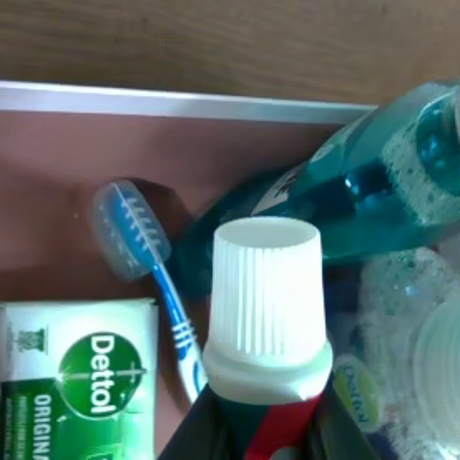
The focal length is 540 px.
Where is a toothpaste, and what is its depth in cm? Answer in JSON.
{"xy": [266, 354], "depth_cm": 7.8}
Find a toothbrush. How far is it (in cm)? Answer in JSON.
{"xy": [127, 226], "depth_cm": 20.5}
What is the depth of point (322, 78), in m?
0.31
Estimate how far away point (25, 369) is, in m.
0.17
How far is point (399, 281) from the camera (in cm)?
16.1
